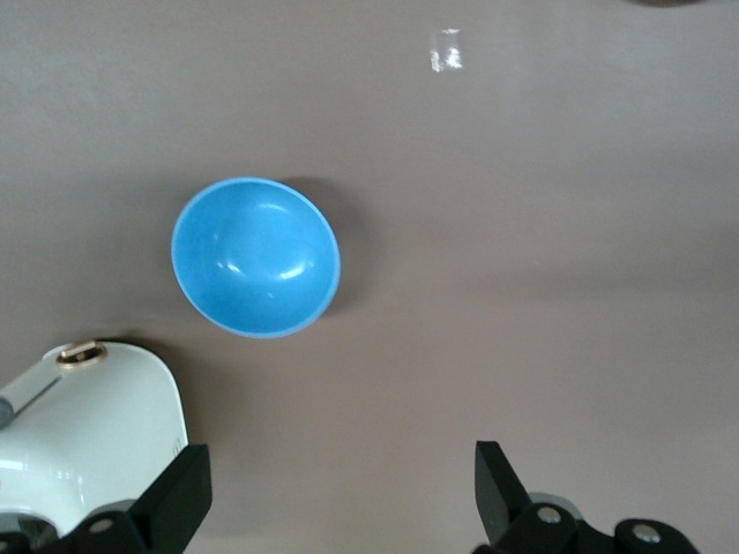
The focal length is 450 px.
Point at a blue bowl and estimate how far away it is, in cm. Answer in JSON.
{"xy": [255, 251], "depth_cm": 40.3}
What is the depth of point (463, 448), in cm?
49.2
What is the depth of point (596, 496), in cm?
51.7
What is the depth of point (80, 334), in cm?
44.1
